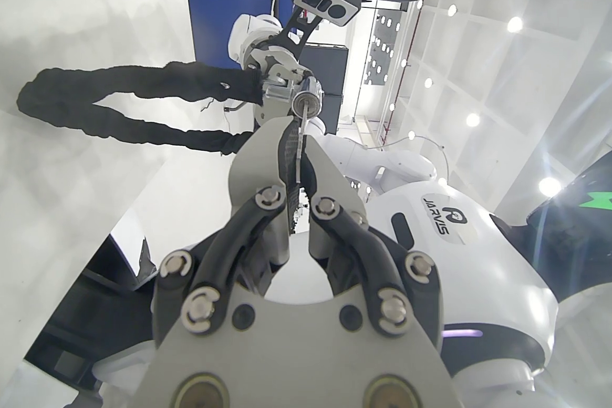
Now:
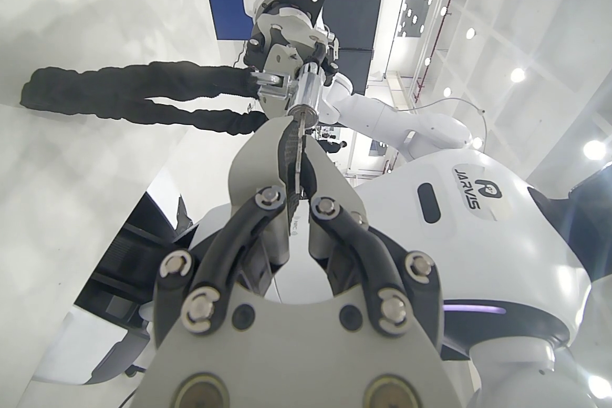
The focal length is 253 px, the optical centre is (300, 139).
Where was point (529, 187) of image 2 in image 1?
[491, 214]
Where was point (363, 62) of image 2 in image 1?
[334, 106]
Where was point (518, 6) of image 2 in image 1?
[468, 60]
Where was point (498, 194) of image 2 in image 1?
[463, 220]
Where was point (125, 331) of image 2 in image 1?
[76, 392]
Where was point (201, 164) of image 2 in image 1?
[168, 206]
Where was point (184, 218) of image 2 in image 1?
[147, 263]
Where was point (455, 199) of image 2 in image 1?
[426, 226]
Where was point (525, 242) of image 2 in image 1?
[492, 264]
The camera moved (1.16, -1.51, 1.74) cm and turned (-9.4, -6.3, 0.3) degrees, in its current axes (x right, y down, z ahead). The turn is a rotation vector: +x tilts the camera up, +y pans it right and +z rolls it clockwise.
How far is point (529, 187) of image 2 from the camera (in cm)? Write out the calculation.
Match in image 1: (491, 214)
Lens distortion: too large to triangulate
Depth: about 36.1 cm
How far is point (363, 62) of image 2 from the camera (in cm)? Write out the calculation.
Match in image 1: (334, 106)
Lens distortion: small
Without the rotation = (334, 106) rotated by (9.4, 6.3, -0.3) degrees = (364, 61)
Parallax in x = 364 - 363 = 1 px, too small to triangulate
Depth: about 403.8 cm
